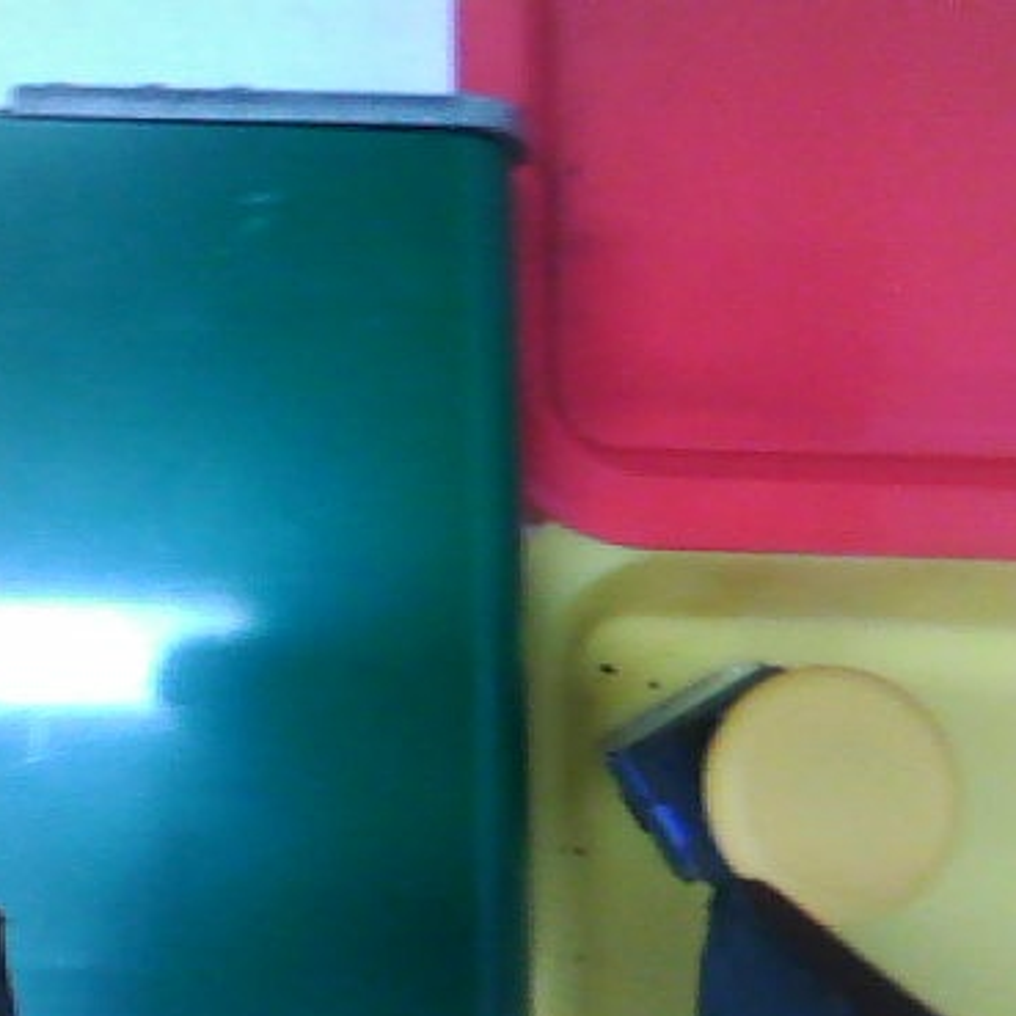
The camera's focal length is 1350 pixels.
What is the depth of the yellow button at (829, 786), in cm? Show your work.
Actual span: about 3.8 cm
Edge pixels: (719, 725), (946, 851)
Apparent span = sqrt((946 - 719)^2 + (851 - 725)^2) = 260 px
Depth = focal length * actual span / apparent span = 1350 * 3.8 / 260 = 19.7 cm
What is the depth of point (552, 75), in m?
0.287
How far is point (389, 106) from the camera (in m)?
0.215
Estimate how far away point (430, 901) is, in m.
0.210
